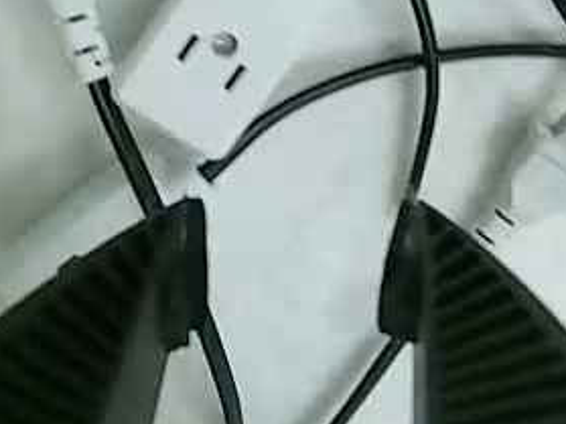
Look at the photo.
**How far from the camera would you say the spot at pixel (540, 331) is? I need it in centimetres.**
10.5 centimetres or so.

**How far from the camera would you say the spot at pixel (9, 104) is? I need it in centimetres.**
21.5 centimetres or so.

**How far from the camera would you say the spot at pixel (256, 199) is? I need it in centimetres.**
22.7 centimetres or so.

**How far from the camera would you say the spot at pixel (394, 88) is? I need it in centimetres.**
21.3 centimetres or so.

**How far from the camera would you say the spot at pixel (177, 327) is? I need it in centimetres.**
12.6 centimetres or so.

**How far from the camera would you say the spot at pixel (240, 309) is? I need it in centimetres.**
24.1 centimetres or so.

